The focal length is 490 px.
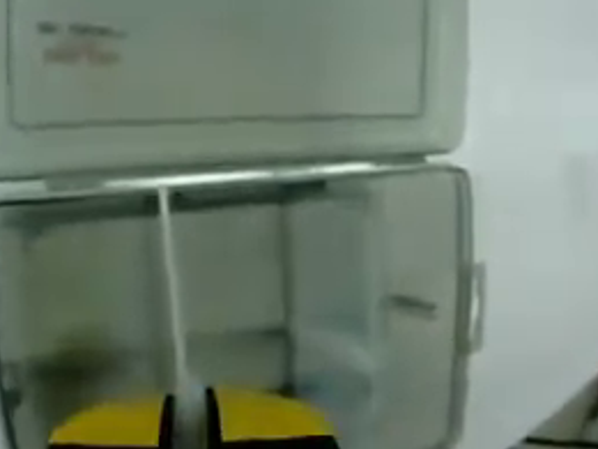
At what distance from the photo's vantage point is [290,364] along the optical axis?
19.6 centimetres

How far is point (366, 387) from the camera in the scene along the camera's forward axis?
21.4 centimetres

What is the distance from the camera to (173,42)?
0.405 ft

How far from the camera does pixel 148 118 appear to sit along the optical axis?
0.411 feet

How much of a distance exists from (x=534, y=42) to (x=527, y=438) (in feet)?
0.902

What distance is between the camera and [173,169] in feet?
0.423

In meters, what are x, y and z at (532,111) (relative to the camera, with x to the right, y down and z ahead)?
(0.153, -0.066, 0.283)

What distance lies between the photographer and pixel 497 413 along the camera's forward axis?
0.285 metres

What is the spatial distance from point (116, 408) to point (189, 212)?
88 mm

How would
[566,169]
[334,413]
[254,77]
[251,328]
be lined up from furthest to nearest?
[566,169] > [334,413] > [251,328] > [254,77]

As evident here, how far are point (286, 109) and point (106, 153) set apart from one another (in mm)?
56

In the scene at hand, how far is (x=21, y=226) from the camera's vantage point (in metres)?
0.140

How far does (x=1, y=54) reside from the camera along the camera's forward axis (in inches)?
3.80

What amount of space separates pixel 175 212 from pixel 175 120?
1.81 inches

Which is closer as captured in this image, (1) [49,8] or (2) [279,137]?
(1) [49,8]

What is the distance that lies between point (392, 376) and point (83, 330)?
5.22 inches

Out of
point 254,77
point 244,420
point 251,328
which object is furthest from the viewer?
point 251,328

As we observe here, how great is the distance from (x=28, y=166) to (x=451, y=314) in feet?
0.522

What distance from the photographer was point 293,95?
0.147 m

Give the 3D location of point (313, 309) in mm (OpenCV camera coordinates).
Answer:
(7, 35, 200)

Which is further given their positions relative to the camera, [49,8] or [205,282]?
[205,282]

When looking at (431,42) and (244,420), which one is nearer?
(244,420)

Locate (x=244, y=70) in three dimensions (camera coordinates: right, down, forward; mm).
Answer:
(-15, -45, 137)
